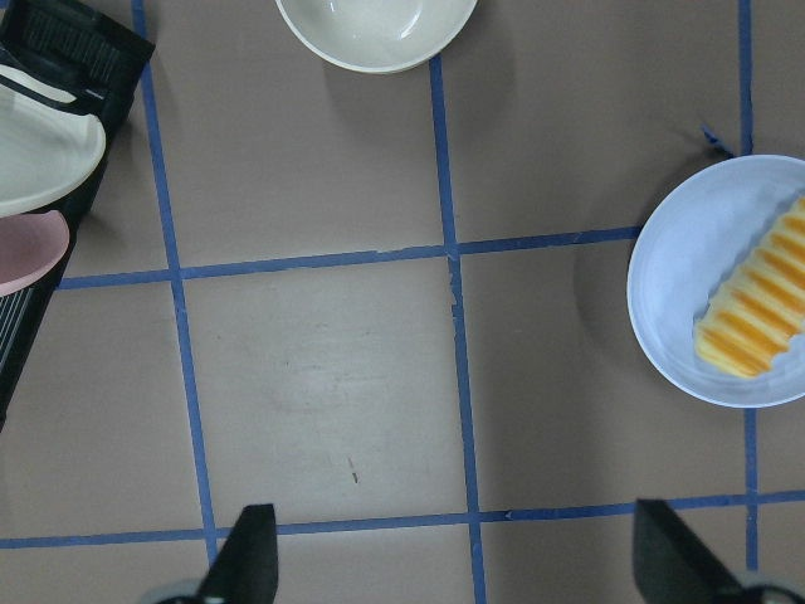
Is the bread at 756,311 still farther away than 20 cm along the line the tool tip is pointing?
Answer: Yes.
Is moving up or moving down in the wrist cam view what aims the gripper at the bread at 756,311?
Answer: Up.
Left/right offset of the bread at 756,311 with respect to the end effector? Report lengths in cm.
Answer: 25.1 cm right.
